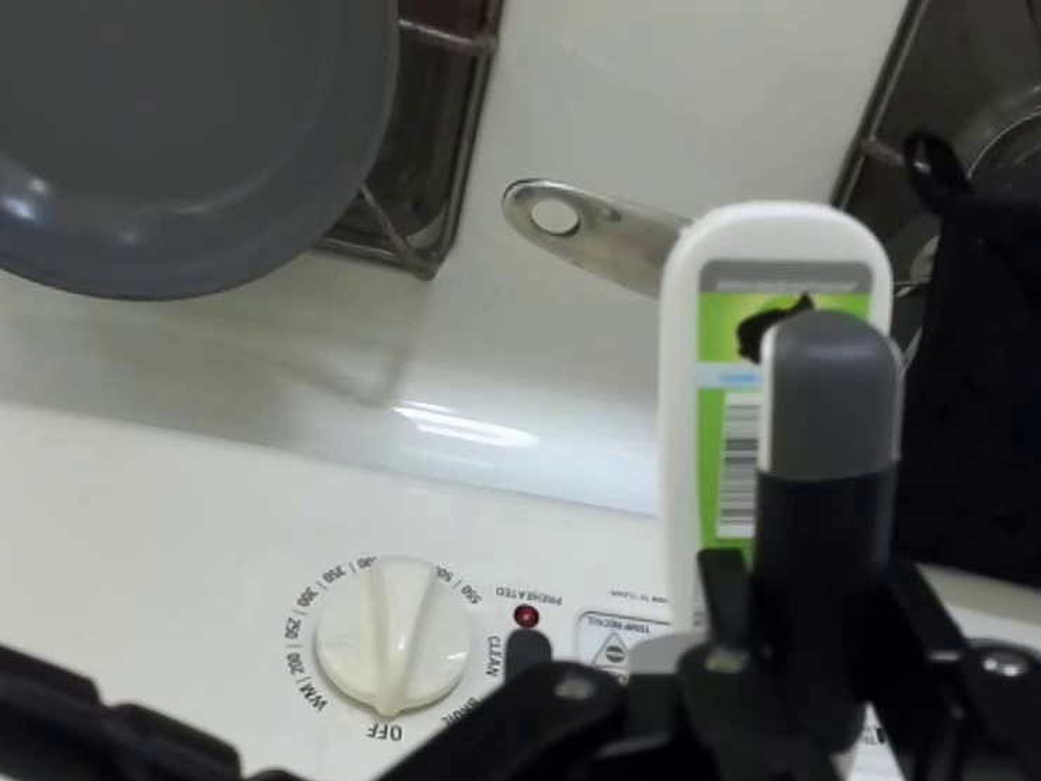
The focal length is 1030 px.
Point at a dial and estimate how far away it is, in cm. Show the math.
Position in the image: (391, 637)
Edge pixels: (345, 579), (441, 697)
Size in the image = √((441 − 345)² + (697 − 579)²) = 152 px
Real size ≈ 5.1 cm
Distance = focal length × real size / size in the image = 1030 × 5.1 / 152 = 34.6 cm
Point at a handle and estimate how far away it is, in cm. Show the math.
Position in the image: (616, 243)
Edge pixels: (572, 263), (601, 196)
Size in the image = √((601 − 572)² + (263 − 196)²) = 73 px
Real size ≈ 2.3 cm
Distance = focal length × real size / size in the image = 1030 × 2.3 / 73 = 32.5 cm
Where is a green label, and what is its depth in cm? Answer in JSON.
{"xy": [753, 290], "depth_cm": 16.5}
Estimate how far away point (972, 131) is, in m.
0.482
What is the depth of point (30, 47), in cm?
38.9
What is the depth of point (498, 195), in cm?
47.1
